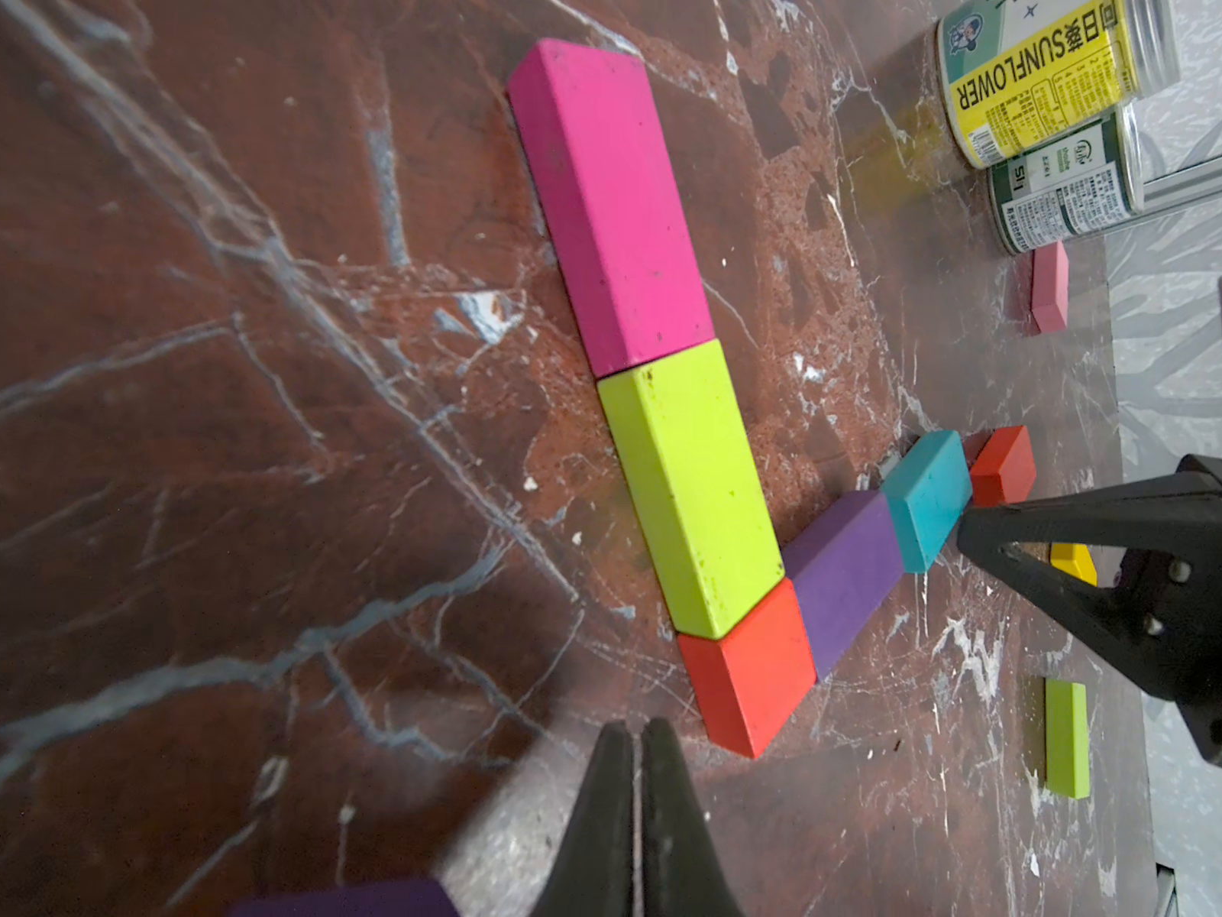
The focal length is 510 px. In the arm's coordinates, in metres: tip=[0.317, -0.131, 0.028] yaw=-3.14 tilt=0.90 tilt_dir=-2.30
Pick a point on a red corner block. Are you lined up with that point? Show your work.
Red corner block: pixel (751, 673)
Where the gripper would land, going straight down: (585, 723)
Offset right in the image ≈ 0.037 m
Offset up in the image ≈ 0.007 m
Image right, in the arm's axes = (cos(yaw), sin(yaw)) = (cos(-3.14), sin(-3.14)) = (-1.000, -0.002)
Image up, in the arm's axes = (-sin(yaw), cos(yaw)) = (0.002, -1.000)
Move = offset right * image right + offset up * image up = 0.037 * (-1.000, -0.002) + 0.007 * (0.002, -1.000) = (-0.037, -0.007) m
Target = tip + move = (0.317, -0.131) + (-0.037, -0.007) = (0.280, -0.138) m
Length of the move = sqrt((-0.037)^2 + (-0.007)^2) = 0.038 m
Lined up (within 0.02 m)? 0.038 >= 0.02, so no
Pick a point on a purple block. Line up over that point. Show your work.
Purple block: pixel (843, 558)
Where the gripper would land, going straight down: (585, 723)
Offset right in the image ≈ 0.081 m
Offset up in the image ≈ 0.031 m
Image right, in the arm's axes = (cos(yaw), sin(yaw)) = (cos(-3.14), sin(-3.14)) = (-1.000, -0.002)
Image up, in the arm's axes = (-sin(yaw), cos(yaw)) = (0.002, -1.000)
Move = offset right * image right + offset up * image up = 0.081 * (-1.000, -0.002) + 0.031 * (0.002, -1.000) = (-0.081, -0.031) m
Target = tip + move = (0.317, -0.131) + (-0.081, -0.031) = (0.236, -0.162) m
Length of the move = sqrt((-0.081)^2 + (-0.031)^2) = 0.087 m
Already lined up (within 0.02 m)? 0.087 >= 0.02, so no
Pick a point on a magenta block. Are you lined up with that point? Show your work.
Magenta block: pixel (589, 125)
Where the gripper would land, going straight down: (585, 723)
Offset right in the image ≈ -0.014 m
Offset up in the image ≈ 0.112 m
Image right, in the arm's axes = (cos(yaw), sin(yaw)) = (cos(-3.14), sin(-3.14)) = (-1.000, -0.002)
Image up, in the arm's axes = (-sin(yaw), cos(yaw)) = (0.002, -1.000)
Move = offset right * image right + offset up * image up = -0.014 * (-1.000, -0.002) + 0.112 * (0.002, -1.000) = (0.014, -0.112) m
Target = tip + move = (0.317, -0.131) + (0.014, -0.112) = (0.331, -0.243) m
Length of the move = sqrt(0.014^2 + (-0.112)^2) = 0.113 m
Lined up (within 0.02 m)? 0.113 >= 0.02, so no
